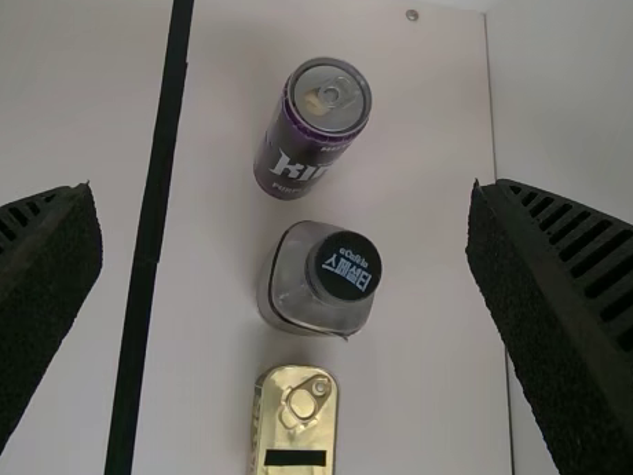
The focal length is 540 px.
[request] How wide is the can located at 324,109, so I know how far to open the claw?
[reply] 51 mm
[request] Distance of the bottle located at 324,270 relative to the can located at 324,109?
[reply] 102 mm
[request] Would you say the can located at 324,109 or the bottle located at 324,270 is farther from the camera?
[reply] The can
